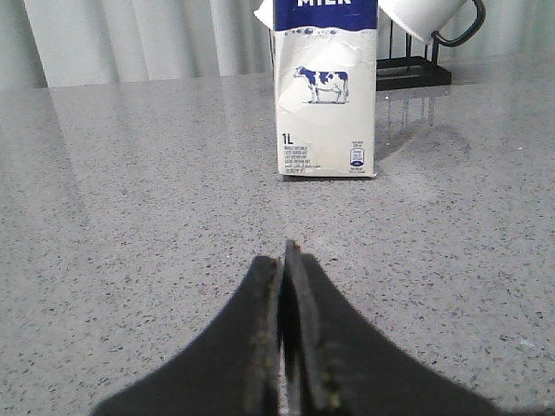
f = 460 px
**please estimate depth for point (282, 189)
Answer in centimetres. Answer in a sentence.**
Point (282, 189) sits 35.1 centimetres from the camera.

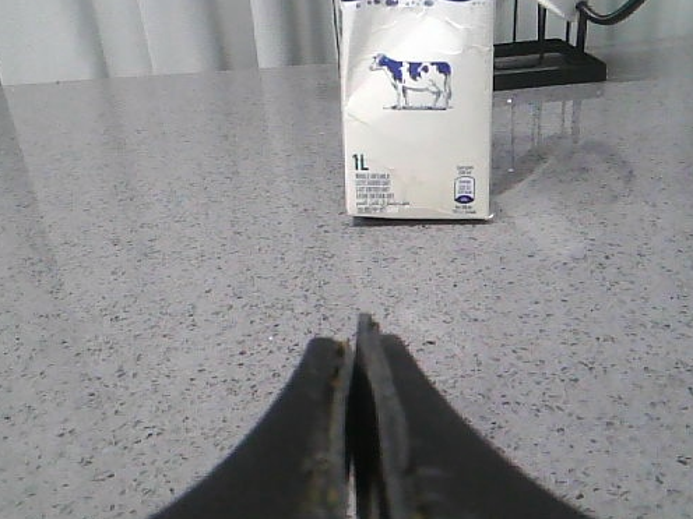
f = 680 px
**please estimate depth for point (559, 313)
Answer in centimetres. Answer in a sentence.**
Point (559, 313) sits 27.5 centimetres from the camera.

